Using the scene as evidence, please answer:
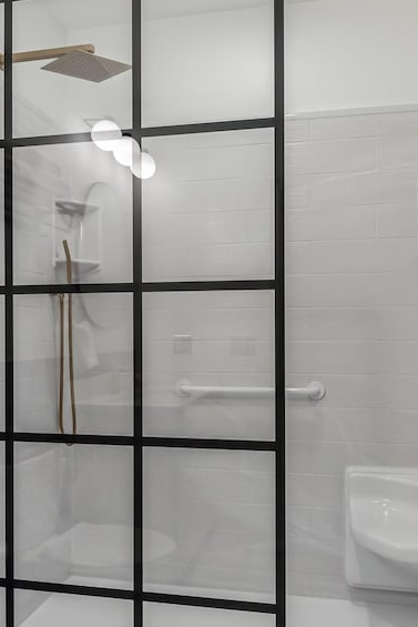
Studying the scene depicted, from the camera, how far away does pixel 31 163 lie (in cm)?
158

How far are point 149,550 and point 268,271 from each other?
76 cm

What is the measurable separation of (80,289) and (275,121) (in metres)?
0.64

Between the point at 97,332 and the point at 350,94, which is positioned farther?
the point at 350,94

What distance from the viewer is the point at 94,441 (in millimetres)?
1501

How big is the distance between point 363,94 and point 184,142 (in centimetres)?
129

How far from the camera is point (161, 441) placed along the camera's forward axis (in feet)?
4.77

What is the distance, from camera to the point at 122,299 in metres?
1.49

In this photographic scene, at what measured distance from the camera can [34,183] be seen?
1.58 m

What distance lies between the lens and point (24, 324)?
1.57 m

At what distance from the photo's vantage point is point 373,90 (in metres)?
2.43

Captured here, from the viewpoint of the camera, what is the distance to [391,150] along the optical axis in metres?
2.38

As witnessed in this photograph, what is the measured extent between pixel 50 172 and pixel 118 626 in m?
1.19

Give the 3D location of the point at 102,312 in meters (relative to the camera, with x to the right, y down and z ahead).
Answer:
(-0.27, 0.00, 1.51)

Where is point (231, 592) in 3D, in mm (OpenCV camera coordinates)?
(54, 680, 1408)

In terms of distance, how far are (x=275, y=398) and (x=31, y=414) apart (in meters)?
0.65

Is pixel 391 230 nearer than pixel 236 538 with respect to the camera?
No

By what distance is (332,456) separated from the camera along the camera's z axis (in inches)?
94.7

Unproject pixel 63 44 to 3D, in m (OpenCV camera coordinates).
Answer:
(-0.37, -0.69, 1.53)

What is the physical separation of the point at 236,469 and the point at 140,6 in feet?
3.88

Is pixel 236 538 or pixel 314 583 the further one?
pixel 314 583
